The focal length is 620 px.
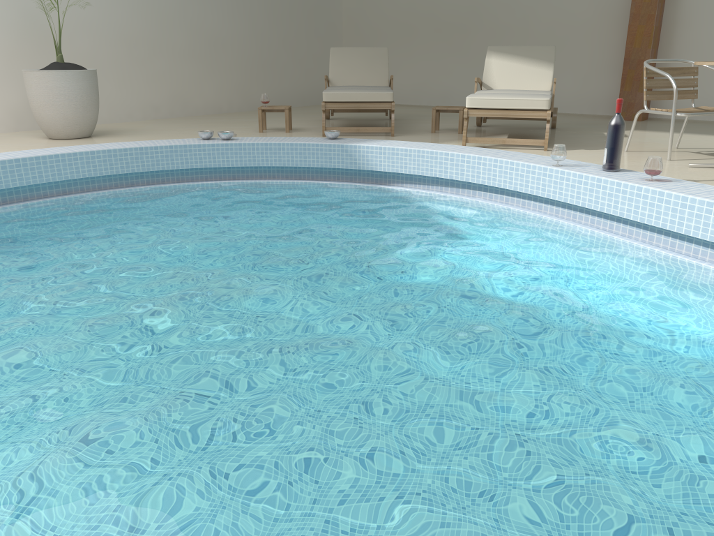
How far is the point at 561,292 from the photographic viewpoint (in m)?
2.82

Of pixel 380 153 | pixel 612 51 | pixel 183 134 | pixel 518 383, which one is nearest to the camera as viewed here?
pixel 518 383

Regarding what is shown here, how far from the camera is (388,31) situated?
9.79 meters

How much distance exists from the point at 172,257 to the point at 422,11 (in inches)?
291

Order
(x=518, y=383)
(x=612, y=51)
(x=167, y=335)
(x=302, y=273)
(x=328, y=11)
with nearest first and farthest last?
(x=518, y=383), (x=167, y=335), (x=302, y=273), (x=612, y=51), (x=328, y=11)

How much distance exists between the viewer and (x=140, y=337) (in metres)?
2.38

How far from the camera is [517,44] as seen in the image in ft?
28.1

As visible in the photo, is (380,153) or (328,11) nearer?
(380,153)

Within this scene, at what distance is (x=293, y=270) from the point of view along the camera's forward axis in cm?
312

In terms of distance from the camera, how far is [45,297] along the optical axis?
9.10ft

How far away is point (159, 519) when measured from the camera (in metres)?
1.44

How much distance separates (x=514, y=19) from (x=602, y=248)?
6.09 metres

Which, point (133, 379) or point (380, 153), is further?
point (380, 153)

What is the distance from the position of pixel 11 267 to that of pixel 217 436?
2027mm

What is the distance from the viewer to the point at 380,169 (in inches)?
198

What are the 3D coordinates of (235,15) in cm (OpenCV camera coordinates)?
(-168, -349, 856)

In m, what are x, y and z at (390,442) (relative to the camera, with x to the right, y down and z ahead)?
(0.09, 0.49, 1.73)

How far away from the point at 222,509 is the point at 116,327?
4.02ft

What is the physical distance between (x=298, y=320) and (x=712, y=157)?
4009 mm

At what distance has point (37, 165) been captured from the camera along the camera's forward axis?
179 inches

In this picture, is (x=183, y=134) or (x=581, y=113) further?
(x=581, y=113)

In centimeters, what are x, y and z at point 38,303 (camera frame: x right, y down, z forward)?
(-140, 15, 271)

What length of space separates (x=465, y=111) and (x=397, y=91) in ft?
16.1
